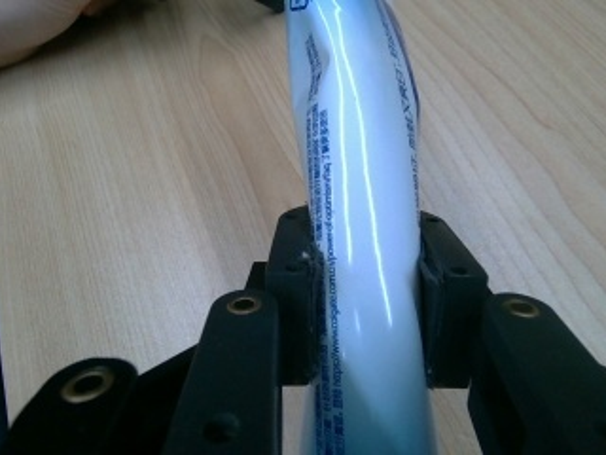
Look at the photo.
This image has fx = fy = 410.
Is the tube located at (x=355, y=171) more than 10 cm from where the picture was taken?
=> nope
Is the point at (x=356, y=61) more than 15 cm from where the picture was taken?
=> nope
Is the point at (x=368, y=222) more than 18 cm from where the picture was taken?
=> nope
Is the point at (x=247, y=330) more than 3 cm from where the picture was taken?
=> yep
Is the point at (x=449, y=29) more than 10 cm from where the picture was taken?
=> yep
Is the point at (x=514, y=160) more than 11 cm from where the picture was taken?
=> yep
